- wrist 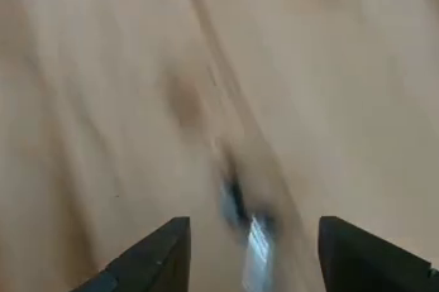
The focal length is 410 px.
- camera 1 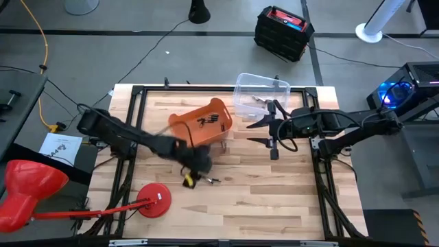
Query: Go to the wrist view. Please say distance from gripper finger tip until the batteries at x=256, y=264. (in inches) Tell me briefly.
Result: Looks like 4.0 in.
